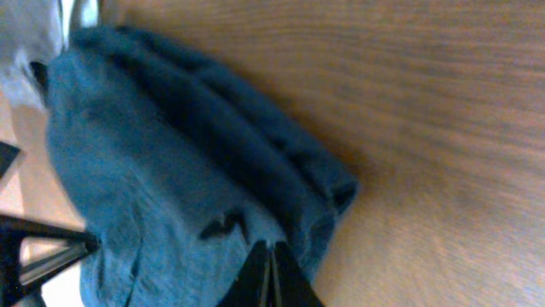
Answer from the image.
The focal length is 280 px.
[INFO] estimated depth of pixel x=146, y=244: 20.0 centimetres
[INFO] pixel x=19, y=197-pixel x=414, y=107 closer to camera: pixel x=414, y=107
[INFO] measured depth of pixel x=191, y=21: 17.3 centimetres
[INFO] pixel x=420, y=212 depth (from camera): 10.2 centimetres
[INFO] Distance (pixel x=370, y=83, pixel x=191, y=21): 12.3 centimetres
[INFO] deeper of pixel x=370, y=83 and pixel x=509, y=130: pixel x=370, y=83
